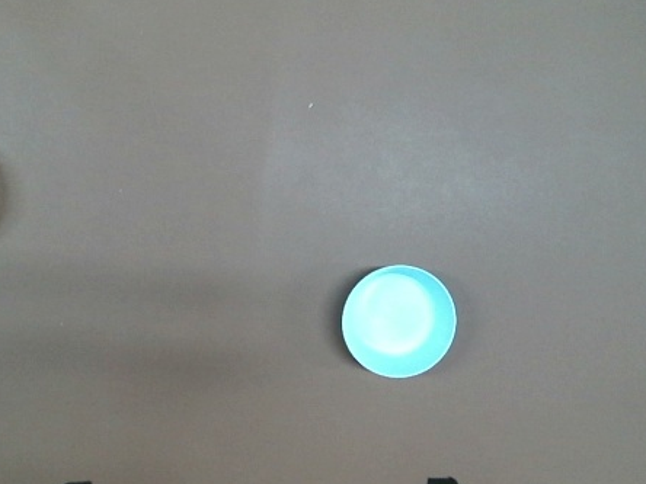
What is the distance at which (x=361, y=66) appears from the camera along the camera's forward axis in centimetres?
61.9

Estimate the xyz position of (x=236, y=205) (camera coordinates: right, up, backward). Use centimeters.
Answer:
(-9.6, 3.9, -62.1)

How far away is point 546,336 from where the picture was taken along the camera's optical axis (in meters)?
0.636

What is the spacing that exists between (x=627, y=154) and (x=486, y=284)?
0.675 feet

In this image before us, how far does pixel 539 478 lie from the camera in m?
0.642

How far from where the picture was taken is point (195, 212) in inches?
24.40

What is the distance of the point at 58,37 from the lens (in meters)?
0.609

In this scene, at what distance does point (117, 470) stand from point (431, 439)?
14.43 inches

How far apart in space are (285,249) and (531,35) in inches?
13.68

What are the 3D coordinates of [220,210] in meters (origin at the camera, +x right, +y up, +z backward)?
(-0.113, 0.035, -0.621)

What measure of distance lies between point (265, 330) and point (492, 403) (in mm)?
272

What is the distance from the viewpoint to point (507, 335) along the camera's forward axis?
63.5 cm

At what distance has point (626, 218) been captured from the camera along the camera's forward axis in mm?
634

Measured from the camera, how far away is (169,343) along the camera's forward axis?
2.047 feet

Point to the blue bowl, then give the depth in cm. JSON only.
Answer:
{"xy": [399, 321], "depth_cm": 62.5}
